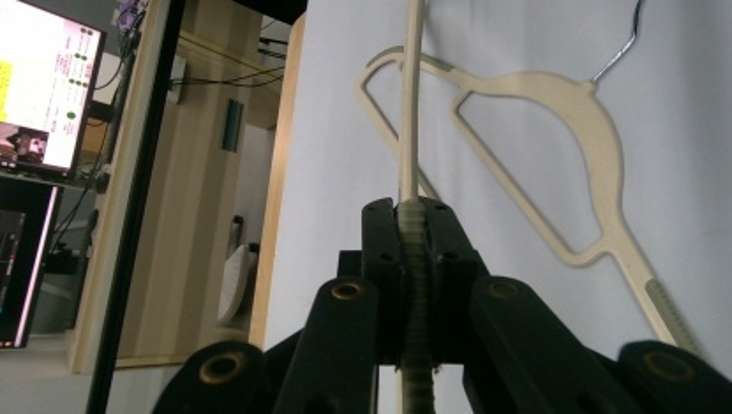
How far is the lit monitor seen at (x=36, y=85) from me, looking through this camera? (Unit: mm) Digits only.
1433
Is the surface at (x=590, y=319) less than 500mm away from where the picture was taken?
yep
Depth of the surface at (x=18, y=369) minus depth of the surface at (x=577, y=164)? (Unit: mm) Digits only.
941
The surface at (x=635, y=369) closer than 80mm to the lens?
yep
Which is farther out, the surface at (x=697, y=265) or the surface at (x=508, y=217)?
surface at (x=508, y=217)
Along the viewing direction, how far away is the surface at (x=216, y=182)? (Unit: mm) Digits only.
1478
How far is the surface at (x=697, y=265) to the surface at (x=577, y=164)? (Unit: mm) Digits only.
74
